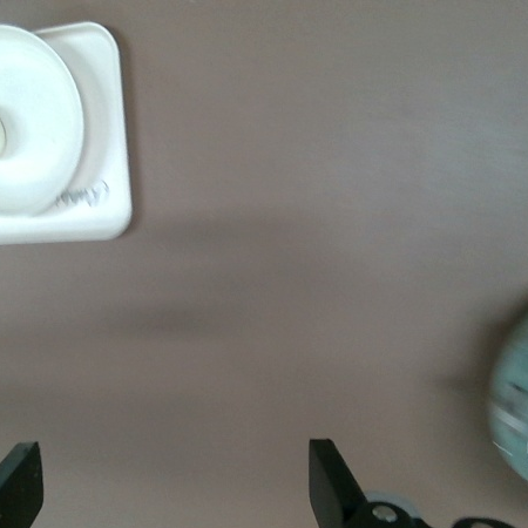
lateral gap to the tray seen at (101, 200):
Left: 4 inches
tool tip to the tray seen at (101, 200) along axis:
14 inches
